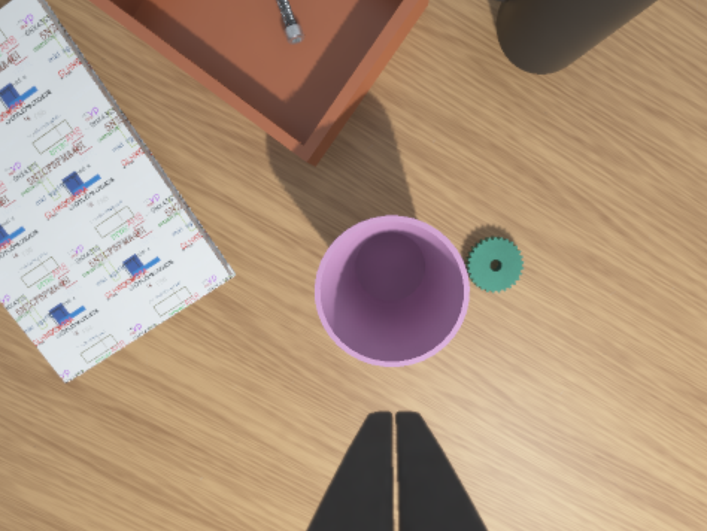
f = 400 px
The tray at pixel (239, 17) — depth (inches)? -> 10.9 in
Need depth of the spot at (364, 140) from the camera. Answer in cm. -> 28.5 cm
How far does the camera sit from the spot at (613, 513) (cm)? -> 31.7 cm
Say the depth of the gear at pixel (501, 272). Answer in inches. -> 11.1 in
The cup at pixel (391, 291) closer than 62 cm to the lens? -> yes
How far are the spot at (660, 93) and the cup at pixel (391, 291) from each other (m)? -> 0.237 m
